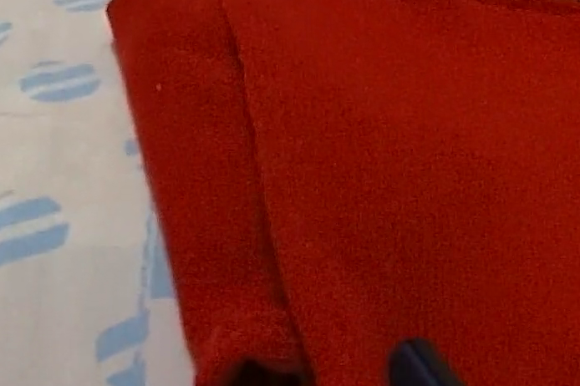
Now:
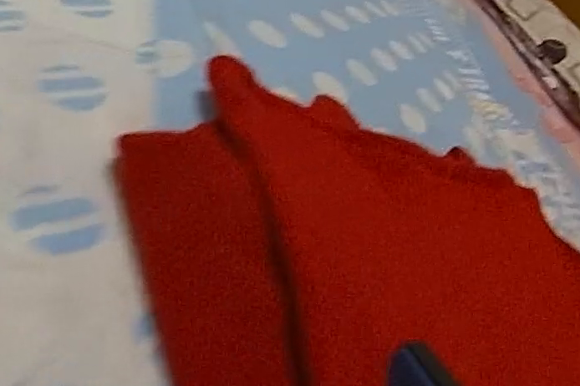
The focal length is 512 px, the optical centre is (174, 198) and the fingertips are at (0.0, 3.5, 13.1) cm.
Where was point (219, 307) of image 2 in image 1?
[202, 121]
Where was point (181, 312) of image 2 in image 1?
[163, 126]
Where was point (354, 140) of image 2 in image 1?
out of view
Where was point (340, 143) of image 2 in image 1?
out of view
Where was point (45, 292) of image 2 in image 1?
[39, 129]
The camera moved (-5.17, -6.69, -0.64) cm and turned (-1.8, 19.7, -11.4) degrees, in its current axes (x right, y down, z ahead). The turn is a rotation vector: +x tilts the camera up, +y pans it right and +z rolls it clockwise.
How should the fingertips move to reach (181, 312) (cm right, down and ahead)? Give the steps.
In image 1: (163, 126)
Lens distortion: small
Without the rotation = (163, 126) rotated by (1.8, -19.7, 11.4) degrees = (-3, 85)
Shift in y = 85 - 312 = -227 px
Pixels from centre = 85 - 198 = -113 px
Depth = (focal length × move down - pixels from centre × move ahead) / shift = (512 × (-6.69) - (-113) × (-0.64)) / (-227) = (-3425.28 - 72.32) / (-227) = -3497.6 / (-227) = 15.4 cm
Right of the camera = (x - centre x) × depth / focal length = (181 - 174) × 15.4 / 512 = 0.2 cm
Down from the camera = (y - centre y) × depth / focal length = (312 - 198) × 15.4 / 512 = 3.4 cm
From the fingertips = (right, down, depth) - fingertips = (0.2, 3.4, 15.4) - (0.0, 3.5, 13.1) = (0.2, -0.1, 2.3) cm
Between the fingers? no
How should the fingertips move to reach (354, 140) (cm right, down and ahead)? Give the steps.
In image 1: out of view, so can't triangulate
Depth ≈ 25.0 cm
Right of the camera ≈ 9.2 cm
Down from the camera ≈ -3.0 cm
From the fingertips = (right, down, depth) - fingertips = (9.2, -3.0, 25.0) - (0.0, 3.5, 13.1) = (9.2, -6.5, 11.9) cm
Between the fingers? no
